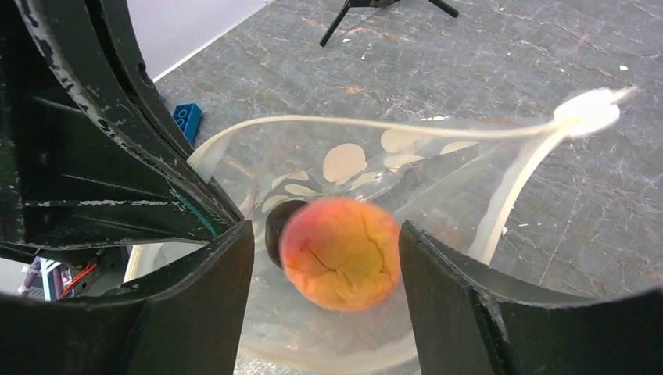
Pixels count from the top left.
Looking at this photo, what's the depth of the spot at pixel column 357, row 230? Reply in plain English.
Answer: 16.8 cm from the camera.
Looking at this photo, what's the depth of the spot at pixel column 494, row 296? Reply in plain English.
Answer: 6.8 cm from the camera.
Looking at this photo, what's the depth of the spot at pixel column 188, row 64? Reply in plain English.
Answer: 55.3 cm from the camera.
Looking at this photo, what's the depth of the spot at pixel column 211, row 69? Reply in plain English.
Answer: 53.2 cm from the camera.
